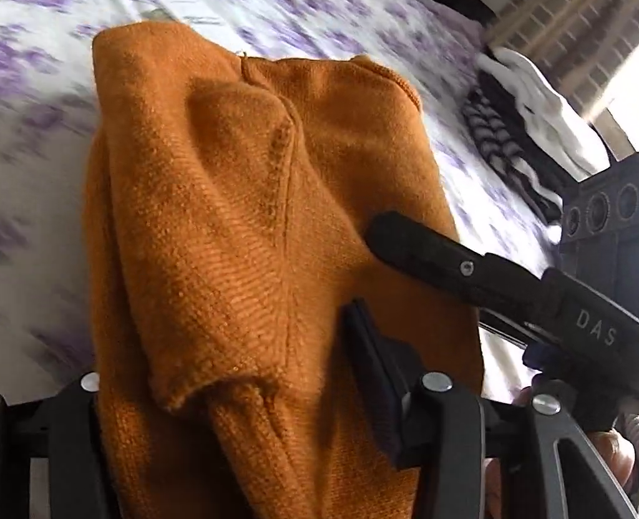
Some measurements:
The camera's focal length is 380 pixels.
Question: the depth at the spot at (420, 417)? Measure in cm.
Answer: 7.8 cm

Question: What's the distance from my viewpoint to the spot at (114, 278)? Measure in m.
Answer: 0.081 m

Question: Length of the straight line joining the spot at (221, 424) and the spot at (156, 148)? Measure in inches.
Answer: 2.6 in

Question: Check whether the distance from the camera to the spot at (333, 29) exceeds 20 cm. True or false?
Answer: true

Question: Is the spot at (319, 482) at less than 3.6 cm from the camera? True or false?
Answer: false

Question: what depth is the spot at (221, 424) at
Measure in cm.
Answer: 7.3 cm

